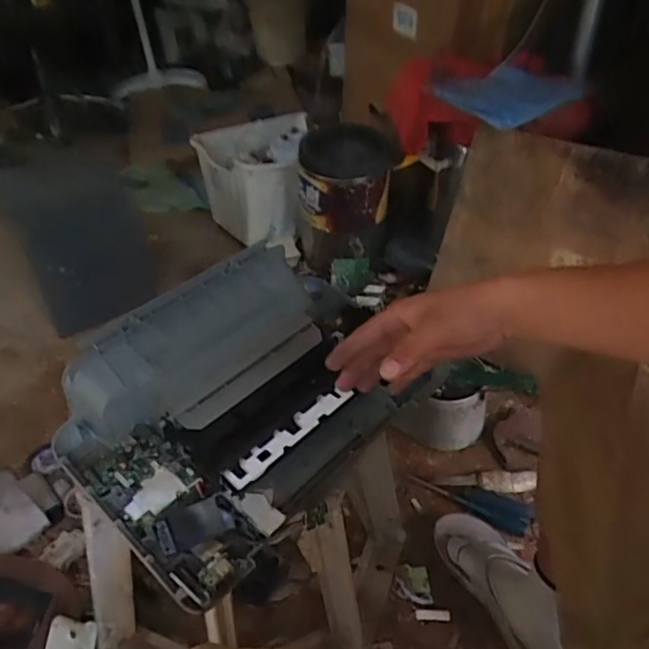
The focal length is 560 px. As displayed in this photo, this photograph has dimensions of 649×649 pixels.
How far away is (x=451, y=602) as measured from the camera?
2.919 ft

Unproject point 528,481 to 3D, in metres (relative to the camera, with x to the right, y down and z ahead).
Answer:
(0.369, 0.284, 1.016)

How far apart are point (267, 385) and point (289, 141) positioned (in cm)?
126.3

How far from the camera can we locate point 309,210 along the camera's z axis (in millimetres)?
1522

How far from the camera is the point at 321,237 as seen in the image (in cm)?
153.4

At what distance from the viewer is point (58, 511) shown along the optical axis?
102.0 centimetres

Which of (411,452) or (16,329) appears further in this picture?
(16,329)

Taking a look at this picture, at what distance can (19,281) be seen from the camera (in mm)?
1532

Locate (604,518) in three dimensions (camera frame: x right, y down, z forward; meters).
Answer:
(0.263, 0.183, 0.528)

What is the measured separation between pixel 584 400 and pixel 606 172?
2.359 ft

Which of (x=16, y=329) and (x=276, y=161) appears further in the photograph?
(x=276, y=161)

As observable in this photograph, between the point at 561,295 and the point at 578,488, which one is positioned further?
the point at 578,488

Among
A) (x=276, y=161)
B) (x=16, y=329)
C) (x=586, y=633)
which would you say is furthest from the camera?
(x=276, y=161)

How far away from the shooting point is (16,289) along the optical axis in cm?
152.0

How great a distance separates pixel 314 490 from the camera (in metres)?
0.641

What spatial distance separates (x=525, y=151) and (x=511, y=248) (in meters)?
0.217

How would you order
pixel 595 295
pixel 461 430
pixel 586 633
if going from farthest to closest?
pixel 461 430, pixel 586 633, pixel 595 295

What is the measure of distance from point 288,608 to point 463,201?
0.883 metres

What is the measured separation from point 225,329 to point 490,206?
2.532 feet

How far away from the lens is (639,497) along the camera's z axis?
0.488 m

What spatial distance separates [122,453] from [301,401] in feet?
0.704

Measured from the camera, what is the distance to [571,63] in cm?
132.0

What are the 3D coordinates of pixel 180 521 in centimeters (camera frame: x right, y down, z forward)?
(-14.7, 20.1, 57.3)
